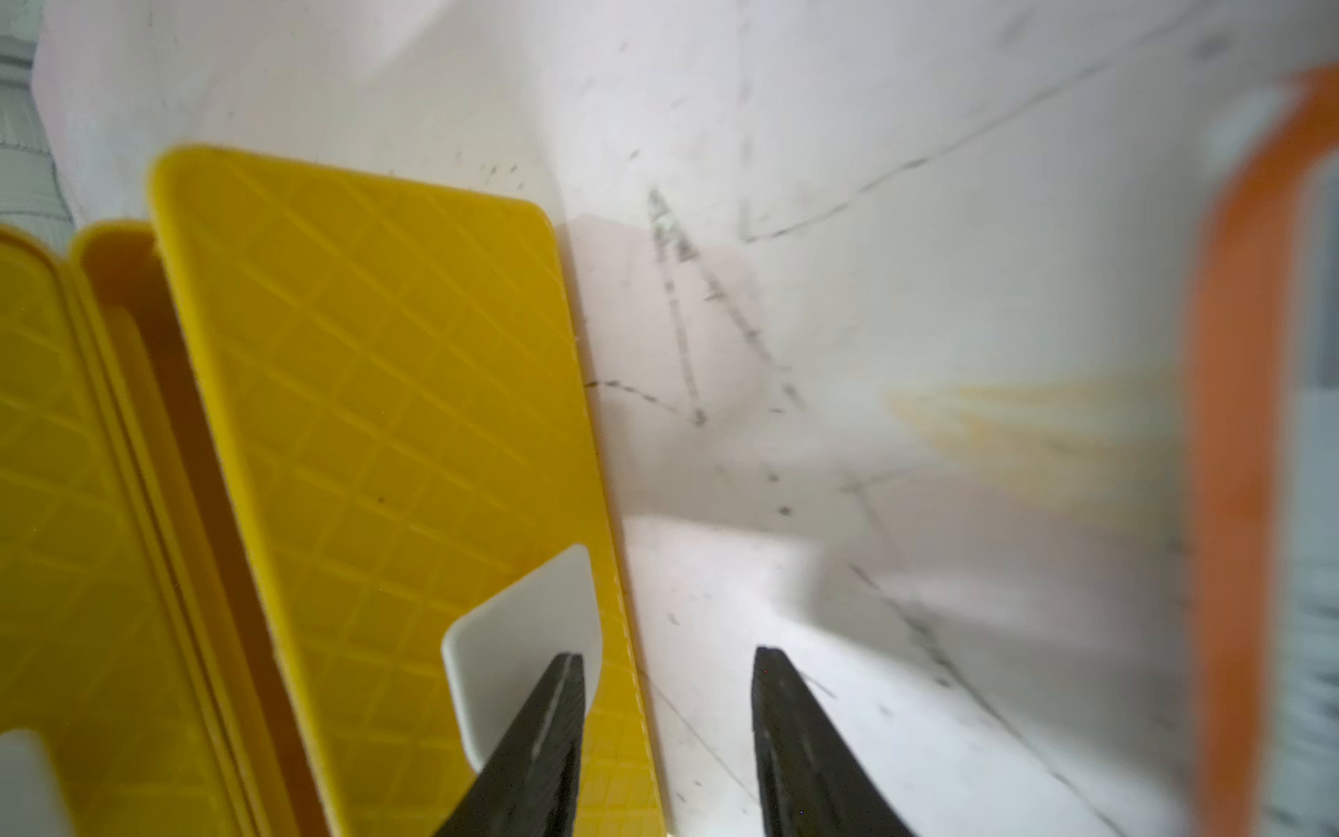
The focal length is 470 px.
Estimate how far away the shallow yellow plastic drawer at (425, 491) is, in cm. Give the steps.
Physical size ≈ 7.1 cm
Edge pixels: (240, 528), (598, 458)
Apparent size = sqrt((598 - 240)^2 + (528 - 458)^2) = 365 px
Distance from the camera = focal length * physical size / apparent size = 470 * 7.1 / 365 = 9.1 cm
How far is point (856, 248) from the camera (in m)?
0.084
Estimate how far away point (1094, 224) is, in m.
0.066
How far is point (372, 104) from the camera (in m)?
0.154
